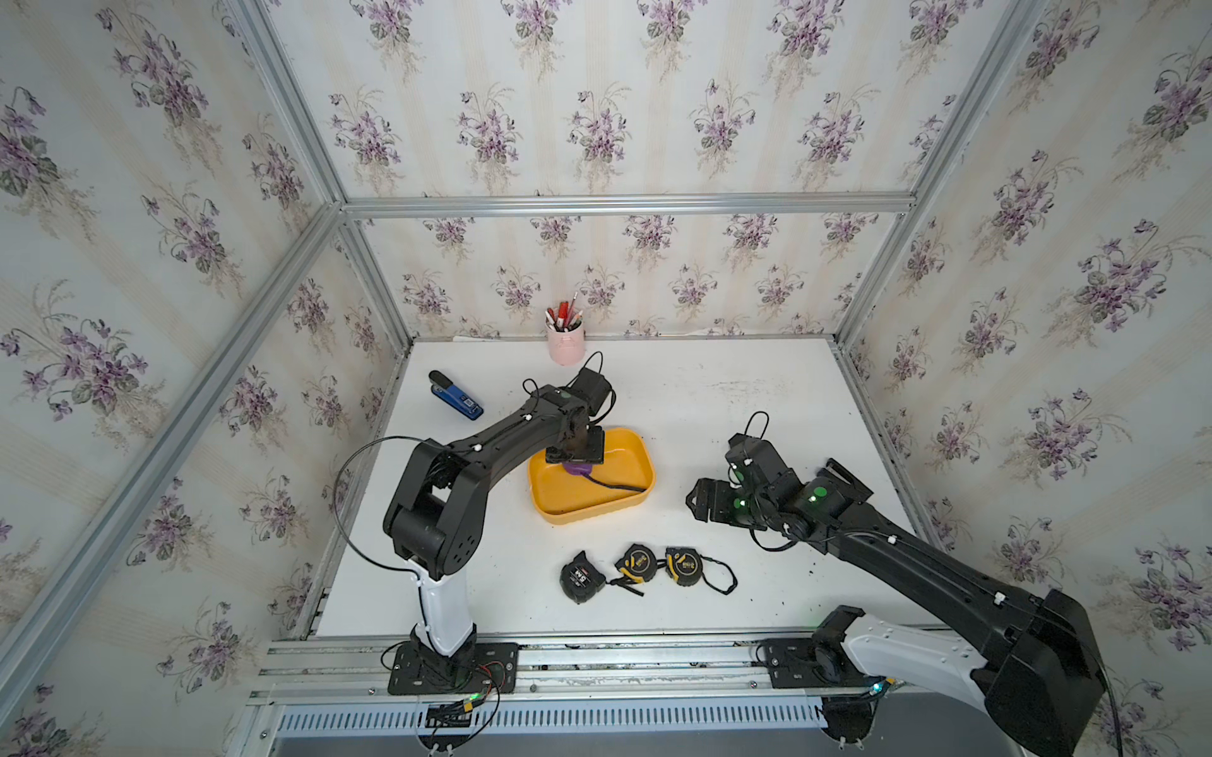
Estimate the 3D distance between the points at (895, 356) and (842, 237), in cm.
30.4
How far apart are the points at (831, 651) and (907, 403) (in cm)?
62.4
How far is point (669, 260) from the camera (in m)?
1.103
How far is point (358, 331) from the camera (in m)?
1.067
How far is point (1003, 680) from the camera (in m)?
0.417
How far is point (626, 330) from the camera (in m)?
1.260
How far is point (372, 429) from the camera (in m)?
1.100
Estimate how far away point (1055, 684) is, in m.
0.390
